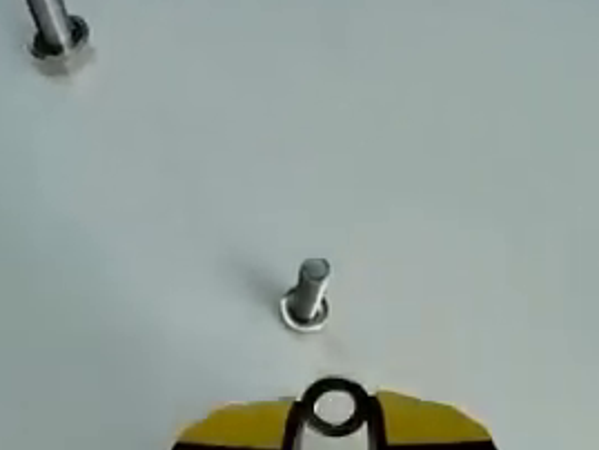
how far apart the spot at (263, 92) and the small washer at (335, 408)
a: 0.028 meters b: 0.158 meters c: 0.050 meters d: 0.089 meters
b

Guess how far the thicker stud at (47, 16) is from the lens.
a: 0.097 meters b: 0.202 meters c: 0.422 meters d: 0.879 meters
b

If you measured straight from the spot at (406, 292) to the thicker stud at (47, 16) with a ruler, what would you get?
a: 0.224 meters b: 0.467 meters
a

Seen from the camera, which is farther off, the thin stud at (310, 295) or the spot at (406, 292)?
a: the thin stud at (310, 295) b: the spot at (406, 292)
b

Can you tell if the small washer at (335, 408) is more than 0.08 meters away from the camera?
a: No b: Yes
b

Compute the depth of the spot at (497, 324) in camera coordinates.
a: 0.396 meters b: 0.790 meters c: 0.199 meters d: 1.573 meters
c

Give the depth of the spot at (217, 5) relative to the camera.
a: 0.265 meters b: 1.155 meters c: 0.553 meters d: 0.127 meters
a

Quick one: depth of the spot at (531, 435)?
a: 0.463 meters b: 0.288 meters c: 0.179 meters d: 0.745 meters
c

